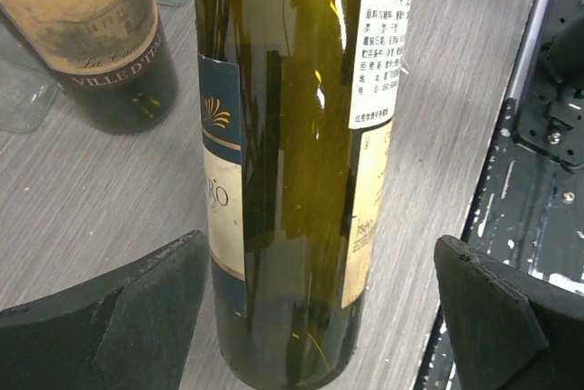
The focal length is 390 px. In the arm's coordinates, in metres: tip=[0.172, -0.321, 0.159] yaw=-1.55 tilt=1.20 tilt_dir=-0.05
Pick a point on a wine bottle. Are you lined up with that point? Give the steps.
Wine bottle: pixel (302, 34)
Going straight down, the gripper lands at: (320, 241)
Gap right in the picture: about -0.015 m
Gap up in the picture: about 0.045 m
Picture right, in the arm's axes = (cos(yaw), sin(yaw)) = (cos(-1.55), sin(-1.55)) = (0.021, -1.000)
Picture up, in the arm's axes = (-sin(yaw), cos(yaw)) = (1.000, 0.021)
Move = gap right * picture right + gap up * picture up = -0.015 * (0.021, -1.000) + 0.045 * (1.000, 0.021) = (0.045, 0.016) m
New position = tip + move = (0.172, -0.321) + (0.045, 0.016) = (0.217, -0.305) m
Length of the move = sqrt(0.045^2 + 0.016^2) = 0.048 m
Lined up (within 0.02 m)? 0.048 >= 0.02, so no
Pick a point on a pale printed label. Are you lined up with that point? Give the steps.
Pale printed label: pixel (376, 138)
Going straight down, the gripper lands at: (320, 241)
Gap right in the picture: about 0.014 m
Gap up in the picture: about 0.030 m
Picture right, in the arm's axes = (cos(yaw), sin(yaw)) = (cos(-1.55), sin(-1.55)) = (0.021, -1.000)
Picture up, in the arm's axes = (-sin(yaw), cos(yaw)) = (1.000, 0.021)
Move = gap right * picture right + gap up * picture up = 0.014 * (0.021, -1.000) + 0.030 * (1.000, 0.021) = (0.030, -0.013) m
New position = tip + move = (0.172, -0.321) + (0.030, -0.013) = (0.202, -0.334) m
Length of the move = sqrt(0.030^2 + (-0.013)^2) = 0.033 m
Lined up (within 0.02 m)? 0.033 >= 0.02, so no
